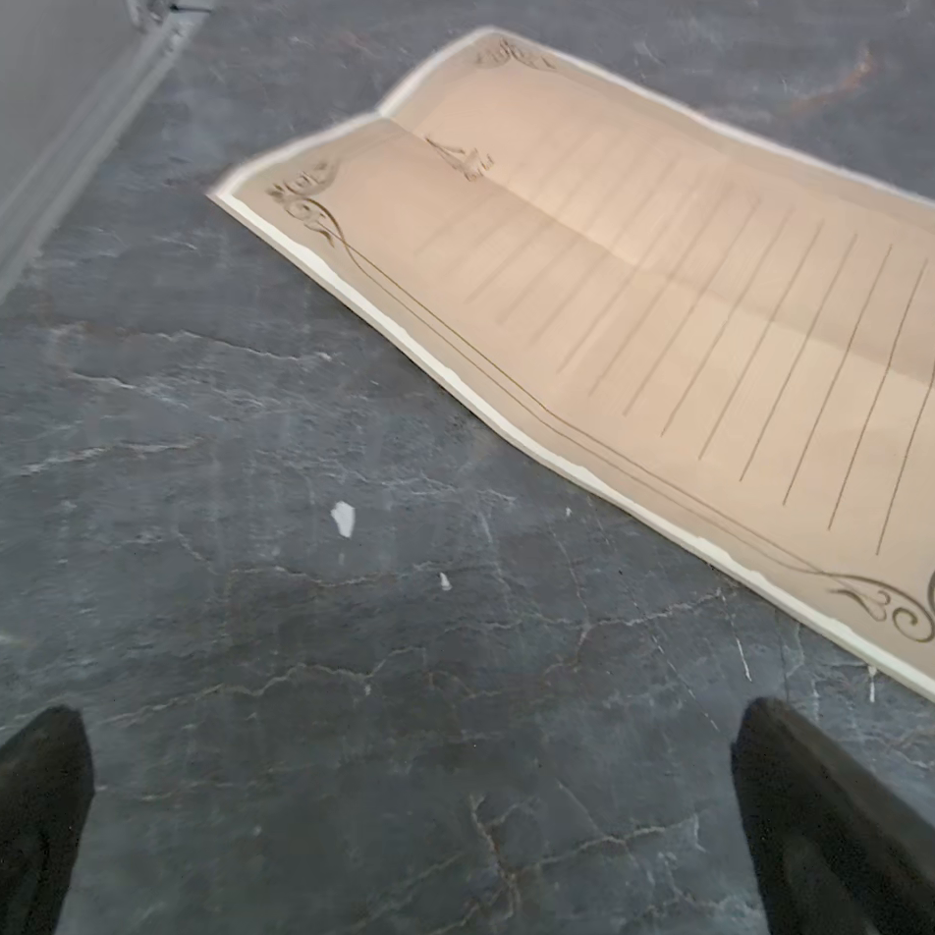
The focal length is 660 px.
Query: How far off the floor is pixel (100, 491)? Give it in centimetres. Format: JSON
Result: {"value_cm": 0.0}
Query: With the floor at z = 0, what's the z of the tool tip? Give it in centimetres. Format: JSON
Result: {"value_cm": 7.0}
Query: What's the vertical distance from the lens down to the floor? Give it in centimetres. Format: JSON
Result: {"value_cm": 17.6}
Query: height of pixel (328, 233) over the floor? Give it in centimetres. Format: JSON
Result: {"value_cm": 2.6}
